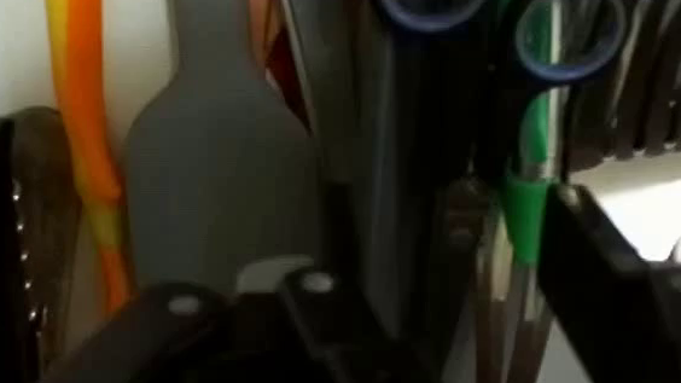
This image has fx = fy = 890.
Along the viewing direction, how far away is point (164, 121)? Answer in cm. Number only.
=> 23.9
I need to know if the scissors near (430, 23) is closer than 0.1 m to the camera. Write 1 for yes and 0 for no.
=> 0
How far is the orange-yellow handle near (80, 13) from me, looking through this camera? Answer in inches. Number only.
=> 9.3
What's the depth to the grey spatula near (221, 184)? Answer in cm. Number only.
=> 24.2
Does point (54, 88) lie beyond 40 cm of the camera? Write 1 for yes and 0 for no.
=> 0
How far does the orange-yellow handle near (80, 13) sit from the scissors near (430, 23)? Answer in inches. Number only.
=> 3.9
